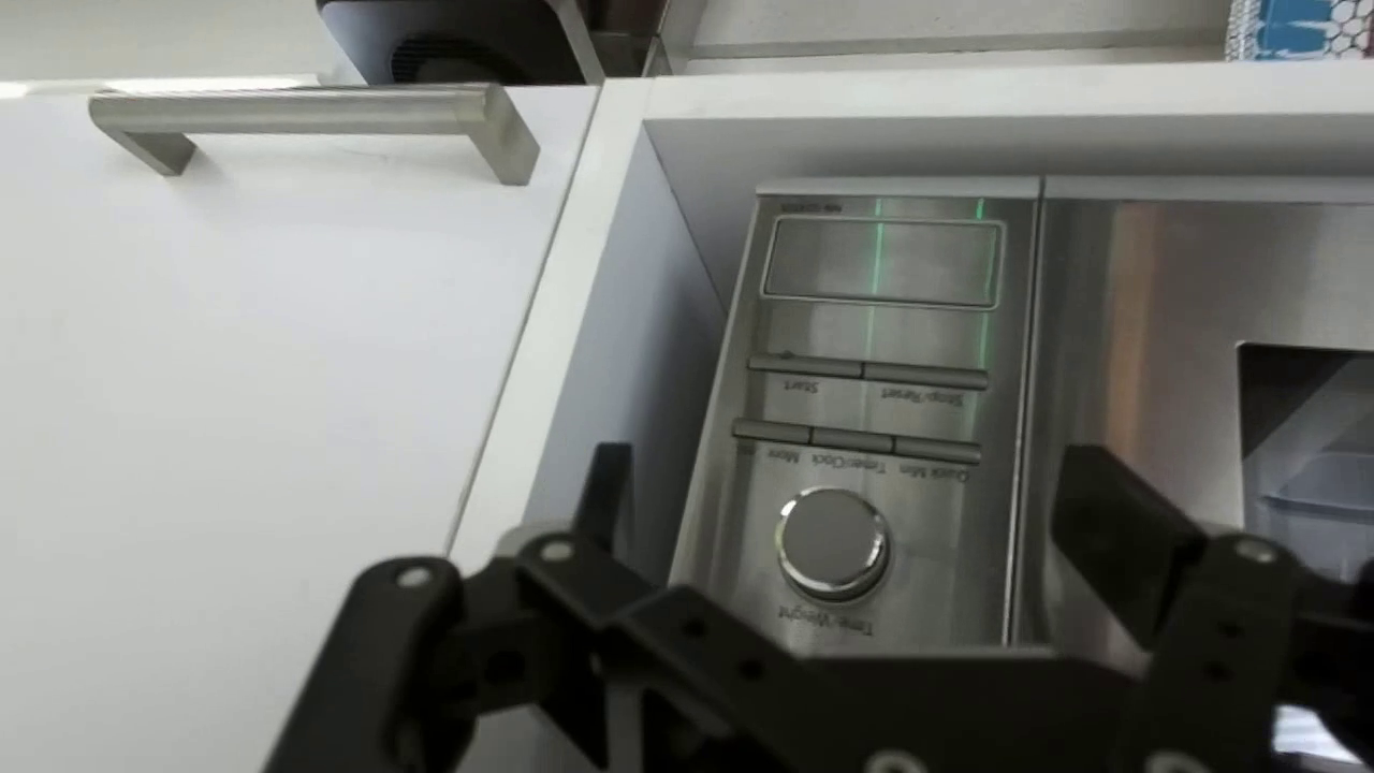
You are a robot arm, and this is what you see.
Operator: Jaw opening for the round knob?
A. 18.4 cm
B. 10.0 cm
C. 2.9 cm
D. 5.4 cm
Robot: C.
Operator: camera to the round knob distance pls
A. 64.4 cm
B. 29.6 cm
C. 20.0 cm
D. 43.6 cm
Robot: C.
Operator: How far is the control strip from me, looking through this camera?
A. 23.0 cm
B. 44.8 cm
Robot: A.
